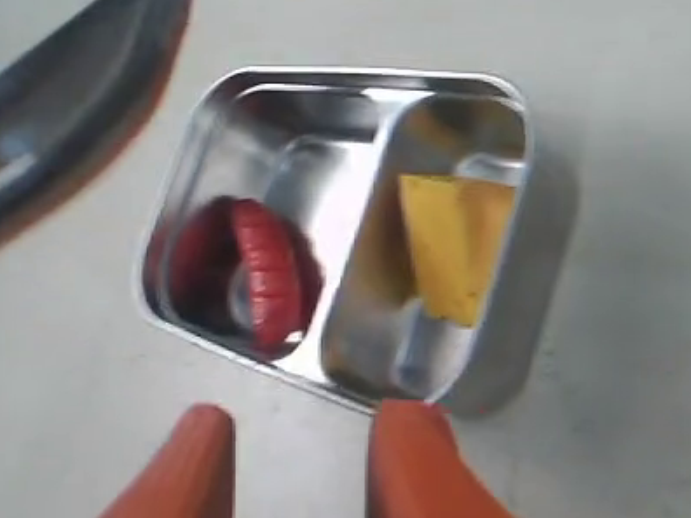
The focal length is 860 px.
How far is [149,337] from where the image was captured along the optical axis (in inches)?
21.42

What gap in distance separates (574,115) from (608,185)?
0.041m

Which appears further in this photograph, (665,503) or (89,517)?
(89,517)

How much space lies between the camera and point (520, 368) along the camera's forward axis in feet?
1.200

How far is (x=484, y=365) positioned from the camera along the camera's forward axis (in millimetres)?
333

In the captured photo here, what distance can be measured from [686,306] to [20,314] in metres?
0.495

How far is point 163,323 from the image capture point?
43.6 centimetres

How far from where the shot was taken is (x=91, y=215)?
0.636 metres

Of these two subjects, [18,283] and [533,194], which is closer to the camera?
[533,194]

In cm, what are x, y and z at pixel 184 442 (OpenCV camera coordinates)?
(-1.9, 2.2, 10.1)

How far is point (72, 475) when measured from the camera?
1.802 ft

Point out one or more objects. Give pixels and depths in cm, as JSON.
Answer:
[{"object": "box", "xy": [449, 243], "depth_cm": 38.1}]

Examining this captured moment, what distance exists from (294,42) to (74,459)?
0.995ft

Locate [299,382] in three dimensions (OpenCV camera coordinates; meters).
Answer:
(-0.020, 0.053, 0.371)

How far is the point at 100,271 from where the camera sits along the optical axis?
604 millimetres

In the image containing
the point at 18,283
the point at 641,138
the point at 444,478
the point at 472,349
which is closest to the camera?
the point at 444,478

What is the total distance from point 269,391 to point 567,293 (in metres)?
0.172

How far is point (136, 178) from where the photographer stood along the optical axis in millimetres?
612
